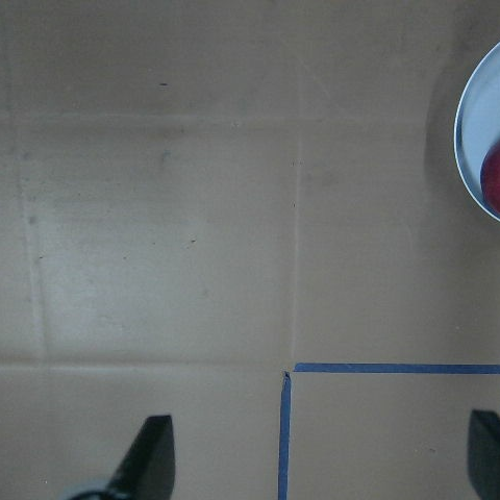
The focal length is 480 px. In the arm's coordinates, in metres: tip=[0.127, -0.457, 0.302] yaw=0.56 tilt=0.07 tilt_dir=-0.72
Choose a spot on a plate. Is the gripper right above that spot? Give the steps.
Plate: pixel (479, 115)
Spot straight below the gripper: (291, 259)
Offset right in the picture: about 0.167 m
Offset up in the picture: about 0.128 m
Picture right, in the arm's axes = (cos(yaw), sin(yaw)) = (cos(0.56), sin(0.56)) = (0.847, 0.531)
Picture up, in the arm's axes = (-sin(yaw), cos(yaw)) = (-0.531, 0.847)
Move = offset right * picture right + offset up * picture up = 0.167 * (0.847, 0.531) + 0.128 * (-0.531, 0.847) = (0.073, 0.197) m
Target = tip + move = (0.127, -0.457) + (0.073, 0.197) = (0.200, -0.260) m
Distance to move = sqrt(0.073^2 + 0.197^2) = 0.210 m
Lined up (within 0.02 m)? 0.210 >= 0.02, so no
